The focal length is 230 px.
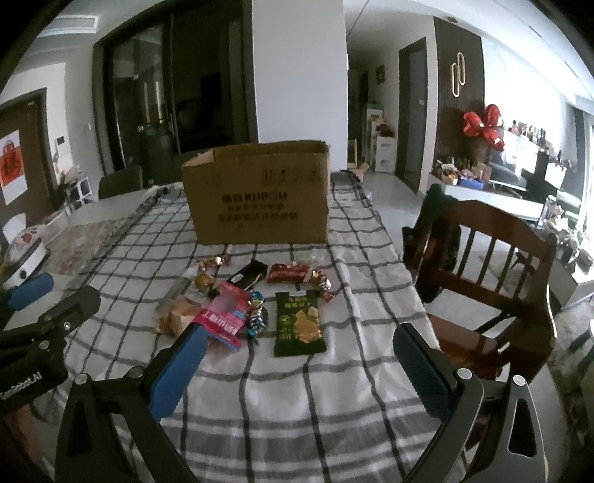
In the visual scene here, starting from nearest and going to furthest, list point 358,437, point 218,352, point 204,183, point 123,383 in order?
point 123,383 < point 358,437 < point 218,352 < point 204,183

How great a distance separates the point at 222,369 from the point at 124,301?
213 mm

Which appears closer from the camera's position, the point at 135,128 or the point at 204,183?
the point at 204,183

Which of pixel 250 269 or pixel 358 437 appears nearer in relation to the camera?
pixel 358 437

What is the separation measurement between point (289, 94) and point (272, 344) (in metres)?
1.483

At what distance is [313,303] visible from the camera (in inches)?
10.33

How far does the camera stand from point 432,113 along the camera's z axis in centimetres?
183.7

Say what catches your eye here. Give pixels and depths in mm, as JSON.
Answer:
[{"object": "cardboard box", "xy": [260, 193], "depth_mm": 329}, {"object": "checked counter", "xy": [297, 390], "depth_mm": 183}]

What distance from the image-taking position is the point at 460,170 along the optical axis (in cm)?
188.4

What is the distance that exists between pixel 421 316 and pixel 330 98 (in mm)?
1452

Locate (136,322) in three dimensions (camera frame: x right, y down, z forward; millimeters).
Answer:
(-225, 91, 245)

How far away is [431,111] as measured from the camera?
72.73 inches

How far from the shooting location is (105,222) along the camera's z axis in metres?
0.560

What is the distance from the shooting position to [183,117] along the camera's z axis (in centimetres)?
138.7

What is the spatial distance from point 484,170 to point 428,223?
2.323m

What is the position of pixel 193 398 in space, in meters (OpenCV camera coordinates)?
(-0.102, 0.137, 0.171)

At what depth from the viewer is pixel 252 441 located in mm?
143

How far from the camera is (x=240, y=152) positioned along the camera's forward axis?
0.422 meters
